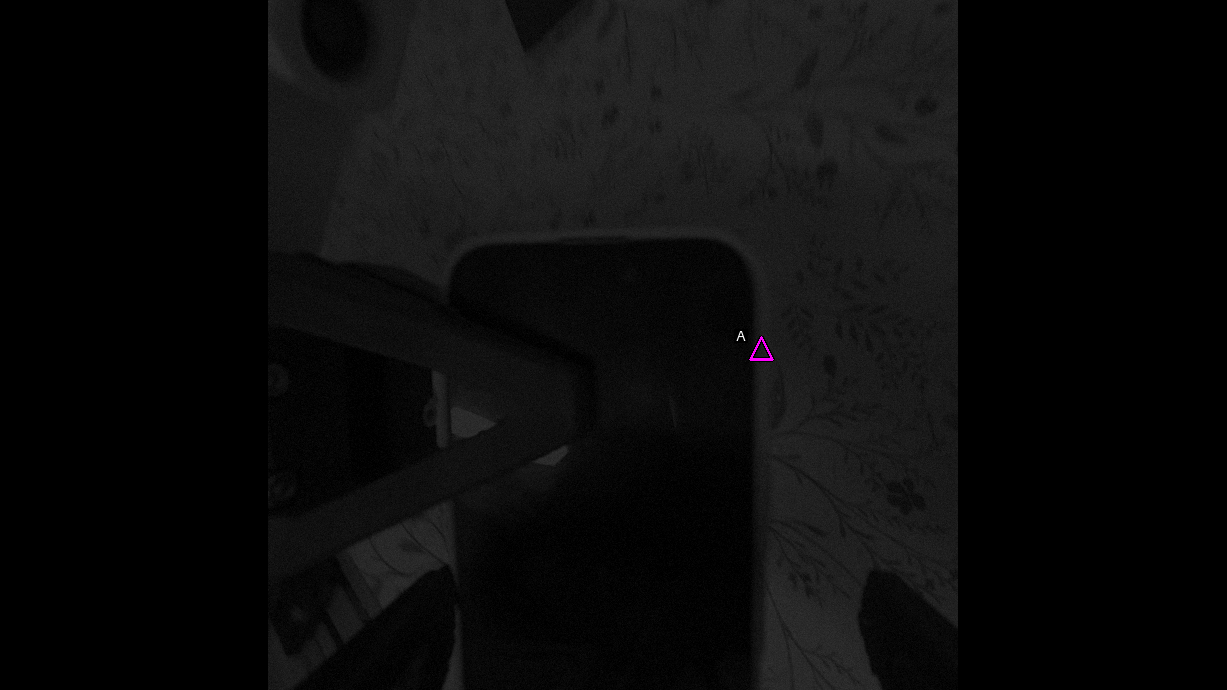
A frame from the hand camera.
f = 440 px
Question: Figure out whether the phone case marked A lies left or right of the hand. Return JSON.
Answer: {"answer": "right"}

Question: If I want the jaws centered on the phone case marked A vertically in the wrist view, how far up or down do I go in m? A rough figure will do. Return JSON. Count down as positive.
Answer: {"down_m": -0.05}

